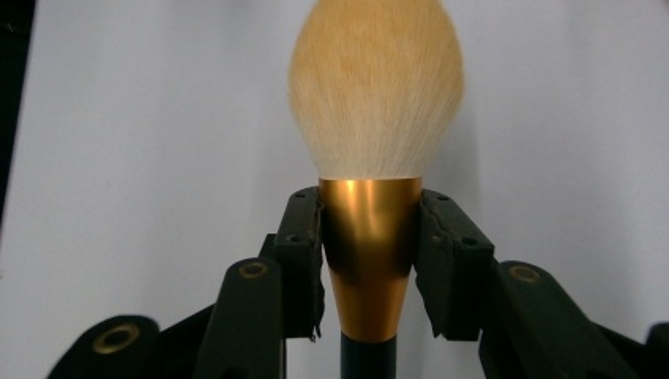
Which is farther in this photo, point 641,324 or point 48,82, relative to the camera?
point 48,82

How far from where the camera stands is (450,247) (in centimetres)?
7.0

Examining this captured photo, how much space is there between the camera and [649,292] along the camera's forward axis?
132 millimetres

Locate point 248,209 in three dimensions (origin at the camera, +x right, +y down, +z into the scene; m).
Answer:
(-0.036, 0.008, 0.144)

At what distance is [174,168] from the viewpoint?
0.148m

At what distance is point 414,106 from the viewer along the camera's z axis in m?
0.075

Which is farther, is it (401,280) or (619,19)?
(619,19)

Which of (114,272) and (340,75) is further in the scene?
(114,272)

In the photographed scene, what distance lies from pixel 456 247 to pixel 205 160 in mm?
115

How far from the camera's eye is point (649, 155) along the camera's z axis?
0.141 metres

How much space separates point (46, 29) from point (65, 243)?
0.104 metres

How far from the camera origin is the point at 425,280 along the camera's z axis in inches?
3.30

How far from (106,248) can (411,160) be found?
134 millimetres

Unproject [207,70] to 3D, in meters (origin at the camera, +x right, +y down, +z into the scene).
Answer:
(-0.057, -0.054, 0.155)

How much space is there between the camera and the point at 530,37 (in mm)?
152

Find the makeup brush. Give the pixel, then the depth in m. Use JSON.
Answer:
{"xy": [373, 149], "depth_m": 0.078}

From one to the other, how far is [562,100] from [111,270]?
0.668 feet

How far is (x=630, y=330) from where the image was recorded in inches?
5.13
